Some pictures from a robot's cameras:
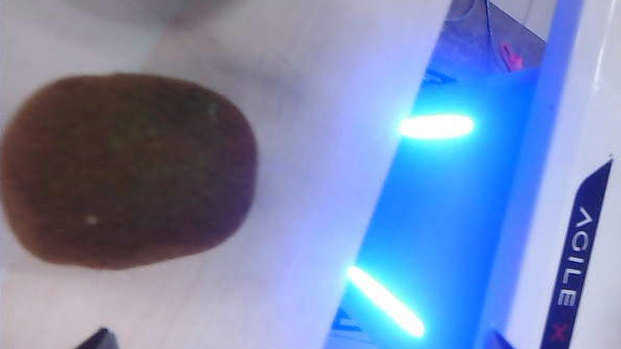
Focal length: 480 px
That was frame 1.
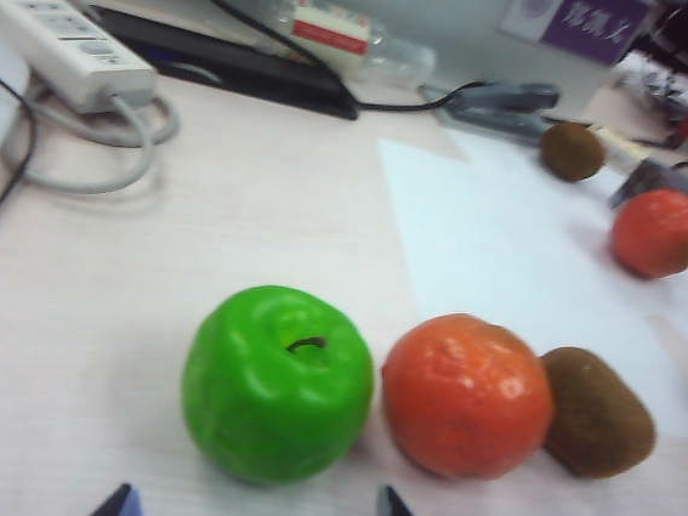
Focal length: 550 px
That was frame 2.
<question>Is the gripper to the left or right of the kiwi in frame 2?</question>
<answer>left</answer>
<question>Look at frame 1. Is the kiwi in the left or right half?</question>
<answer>left</answer>
